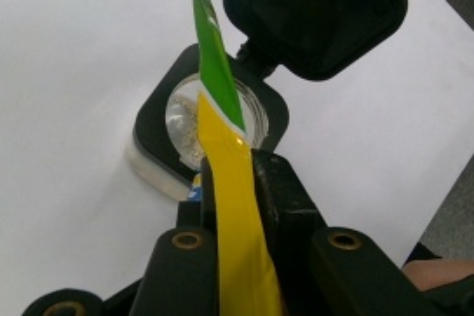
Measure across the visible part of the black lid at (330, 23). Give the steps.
Real size ≈ 8.2 cm
Edges: (234, 23), (399, 23)
Apparent size = 399 − 234 = 165 px
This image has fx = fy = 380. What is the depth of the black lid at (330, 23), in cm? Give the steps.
Distance = focal length × real size ÷ apparent size = 380 × 8.2 ÷ 165 = 18.9 cm
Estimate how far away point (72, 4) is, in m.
0.276
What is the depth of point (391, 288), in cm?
6.1
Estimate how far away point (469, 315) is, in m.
0.059
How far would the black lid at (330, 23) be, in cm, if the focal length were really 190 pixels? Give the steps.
Distance = focal length × real size ÷ apparent size = 190 × 8.2 ÷ 165 = 9.4 cm
